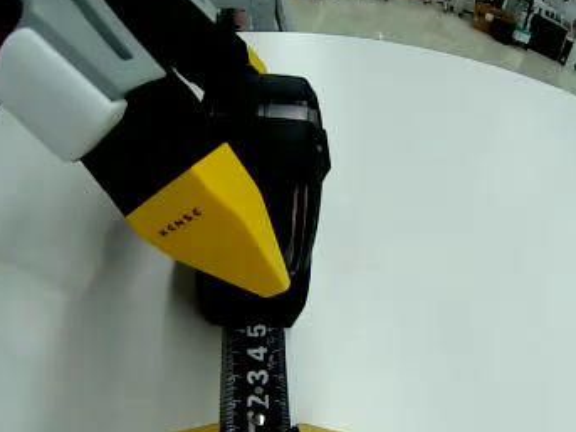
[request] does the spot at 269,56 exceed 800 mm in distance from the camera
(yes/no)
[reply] no
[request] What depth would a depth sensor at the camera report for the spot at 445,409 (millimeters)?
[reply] 124 mm
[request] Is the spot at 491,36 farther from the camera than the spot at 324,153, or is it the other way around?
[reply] the spot at 491,36
